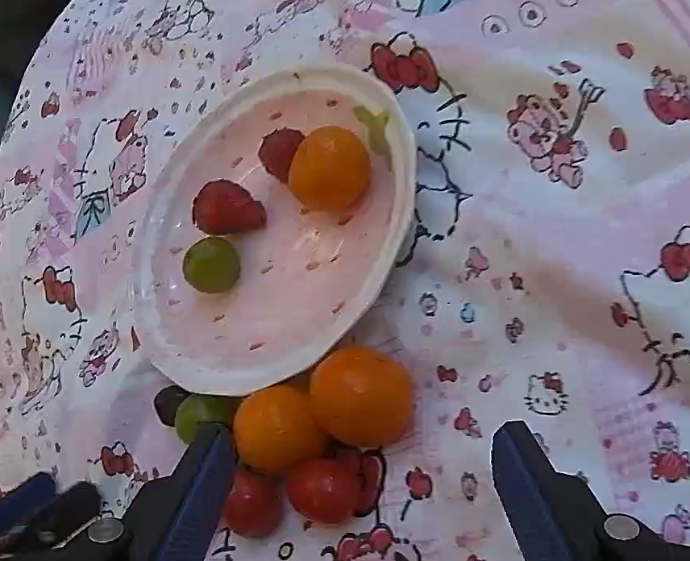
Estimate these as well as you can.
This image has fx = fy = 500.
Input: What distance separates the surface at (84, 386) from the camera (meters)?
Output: 0.309 meters
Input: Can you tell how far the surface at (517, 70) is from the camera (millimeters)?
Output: 214 millimeters
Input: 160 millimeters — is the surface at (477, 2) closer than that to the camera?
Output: no
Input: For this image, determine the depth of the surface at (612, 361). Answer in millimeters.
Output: 159 millimeters
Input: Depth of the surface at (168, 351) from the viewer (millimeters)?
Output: 269 millimeters
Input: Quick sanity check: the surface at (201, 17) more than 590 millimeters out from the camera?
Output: no
